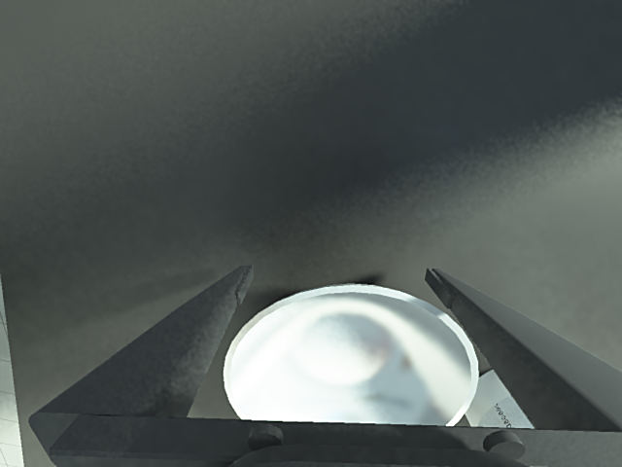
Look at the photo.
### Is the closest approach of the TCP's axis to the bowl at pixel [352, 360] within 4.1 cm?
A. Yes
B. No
B

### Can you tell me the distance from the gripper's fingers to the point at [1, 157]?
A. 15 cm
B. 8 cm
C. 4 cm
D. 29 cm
A

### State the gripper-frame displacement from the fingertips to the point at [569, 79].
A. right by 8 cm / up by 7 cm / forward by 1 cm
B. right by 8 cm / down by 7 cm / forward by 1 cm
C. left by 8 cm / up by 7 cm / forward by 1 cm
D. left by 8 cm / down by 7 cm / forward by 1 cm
A

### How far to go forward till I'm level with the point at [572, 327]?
1 cm

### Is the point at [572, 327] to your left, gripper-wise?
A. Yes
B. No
B

